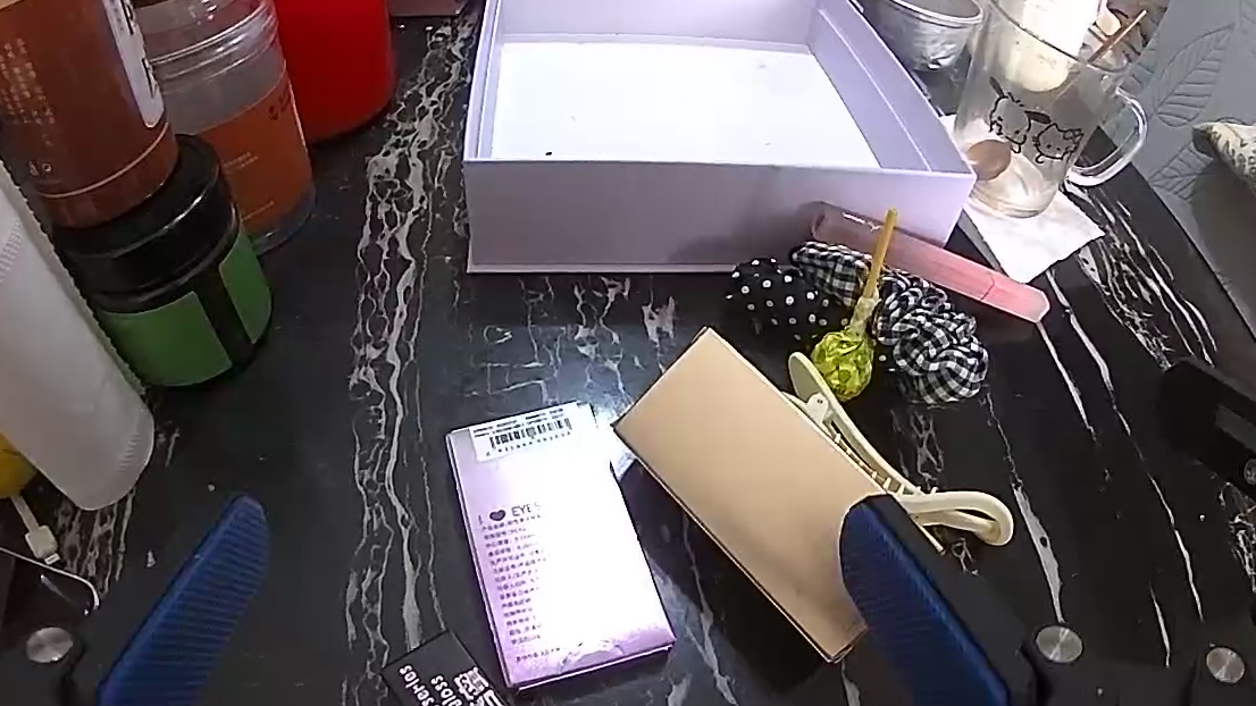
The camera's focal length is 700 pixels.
Query: Starting at the white tube seen at (5, 330) and applying the offset to the lollipop seen at (844, 346) twice, on which side of the lollipop seen at (844, 346) do you land, right or left?
Result: right
Query: If a marble started at the pink tube seen at (946, 263) and rolled straight toward the left edge of the photo, would it cross the photo's centre line?
Result: yes
Query: If I tell you to grab whichever is farther left in the image, which do you take, the pink tube seen at (946, 263) or the white tube seen at (5, 330)?
Result: the white tube
